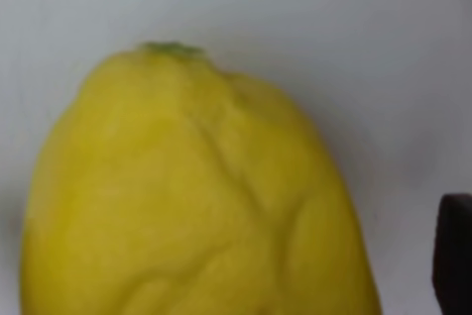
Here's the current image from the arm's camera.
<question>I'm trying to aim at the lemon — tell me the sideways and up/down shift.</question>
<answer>0.3 centimeters to the left, 1.8 centimeters up</answer>
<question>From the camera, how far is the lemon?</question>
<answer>9.9 centimeters</answer>
